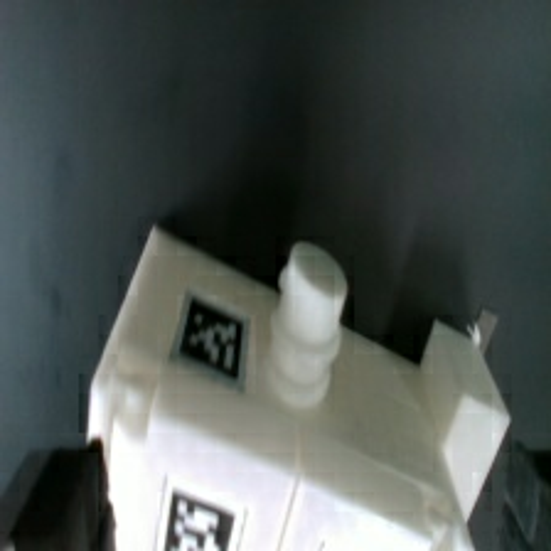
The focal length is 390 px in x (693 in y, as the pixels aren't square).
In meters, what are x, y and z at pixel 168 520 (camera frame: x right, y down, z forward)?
(-0.035, 0.044, 0.121)

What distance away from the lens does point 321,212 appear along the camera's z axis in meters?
0.16

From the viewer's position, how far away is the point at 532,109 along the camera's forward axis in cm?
14.5

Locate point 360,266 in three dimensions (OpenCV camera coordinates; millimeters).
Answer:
(34, -1, 162)

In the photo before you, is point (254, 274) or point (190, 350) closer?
point (190, 350)

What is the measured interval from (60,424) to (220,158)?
0.356 ft

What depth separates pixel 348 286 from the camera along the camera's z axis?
0.539 ft

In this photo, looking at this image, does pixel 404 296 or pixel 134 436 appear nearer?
pixel 134 436

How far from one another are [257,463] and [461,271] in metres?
0.10

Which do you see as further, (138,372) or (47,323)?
(47,323)

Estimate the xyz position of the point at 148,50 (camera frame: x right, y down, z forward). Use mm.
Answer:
(-47, -44, 140)

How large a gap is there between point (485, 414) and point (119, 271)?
0.15 metres

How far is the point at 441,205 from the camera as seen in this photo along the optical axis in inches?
6.09

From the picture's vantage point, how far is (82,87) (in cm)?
14.3

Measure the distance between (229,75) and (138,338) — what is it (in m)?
0.06

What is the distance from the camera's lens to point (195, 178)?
152 millimetres

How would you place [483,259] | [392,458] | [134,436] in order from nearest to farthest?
1. [134,436]
2. [392,458]
3. [483,259]

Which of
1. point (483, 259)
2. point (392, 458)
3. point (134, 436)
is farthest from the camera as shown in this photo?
point (483, 259)

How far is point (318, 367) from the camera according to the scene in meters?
0.13

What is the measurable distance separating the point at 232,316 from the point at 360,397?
5.1 cm

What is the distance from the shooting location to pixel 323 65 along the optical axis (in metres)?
0.14

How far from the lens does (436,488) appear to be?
5.28 inches
